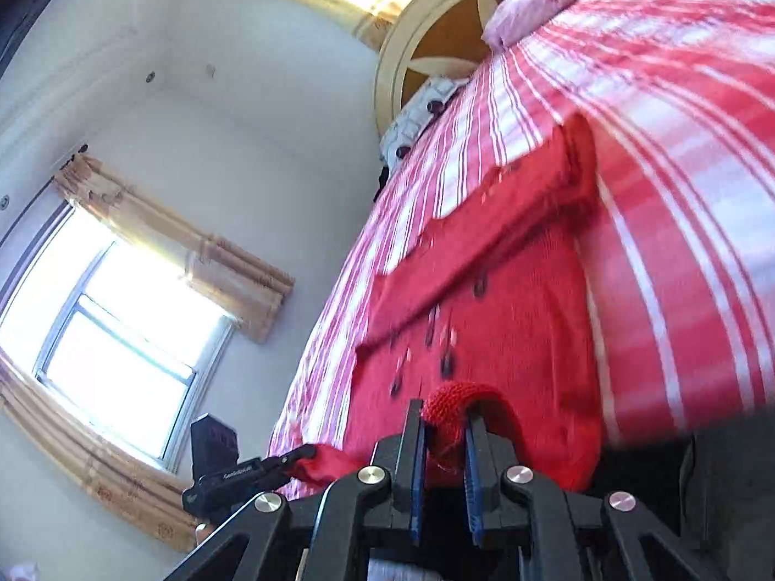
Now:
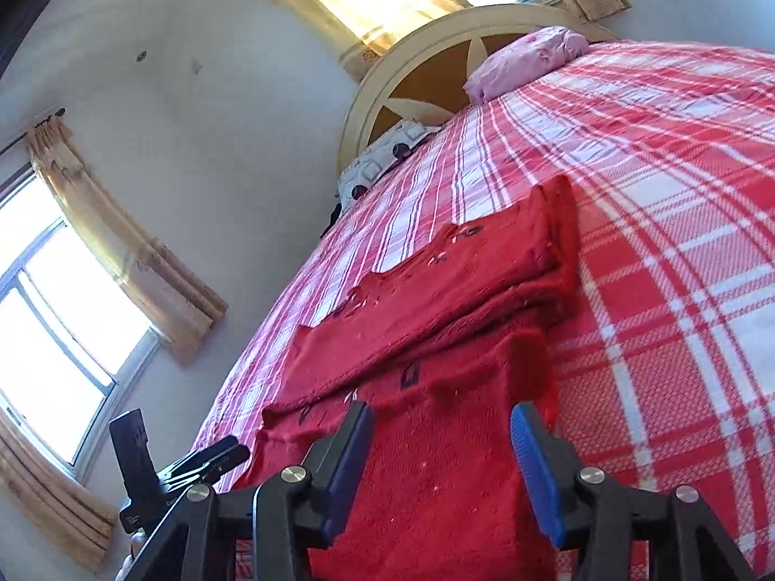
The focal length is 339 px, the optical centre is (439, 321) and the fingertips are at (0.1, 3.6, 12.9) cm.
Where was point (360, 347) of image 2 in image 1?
[435, 275]
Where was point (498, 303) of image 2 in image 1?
[539, 216]
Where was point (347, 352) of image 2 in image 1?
[424, 282]
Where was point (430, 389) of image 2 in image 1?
[498, 290]
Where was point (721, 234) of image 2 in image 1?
[702, 142]
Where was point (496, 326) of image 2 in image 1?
[540, 233]
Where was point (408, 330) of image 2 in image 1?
[474, 250]
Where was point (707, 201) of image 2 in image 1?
[692, 117]
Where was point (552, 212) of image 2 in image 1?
[571, 143]
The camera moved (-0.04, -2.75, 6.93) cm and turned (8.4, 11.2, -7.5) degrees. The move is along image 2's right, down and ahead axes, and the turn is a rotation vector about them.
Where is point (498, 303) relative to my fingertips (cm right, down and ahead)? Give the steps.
Match in image 1: (539, 216)
Lens distortion: too large to triangulate
Estimated depth ≈ 21.1 cm
Right of the camera = (x - centre x) · depth / focal length = (498 - 439) · 21.1 / 339 = 3.7 cm
Down from the camera = (y - centre y) · depth / focal length = (303 - 321) · 21.1 / 339 = -1.1 cm
From the fingertips = (right, down, depth) - fingertips = (3.7, -1.1, 21.1) - (0.1, 3.6, 12.9) = (3.6, -4.7, 8.2) cm
Would closing now pinch that exact spot? no
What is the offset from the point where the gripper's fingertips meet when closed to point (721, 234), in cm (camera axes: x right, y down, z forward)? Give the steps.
Match in image 1: (702, 142)
Lens distortion: too large to triangulate
Estimated depth ≈ 14.2 cm
Right of the camera ≈ 16.6 cm
Down from the camera ≈ -5.1 cm
From the fingertips = (right, down, depth) - fingertips = (16.6, -5.1, 14.2) - (0.1, 3.6, 12.9) = (16.5, -8.7, 1.3) cm
Would closing now pinch that exact spot? no
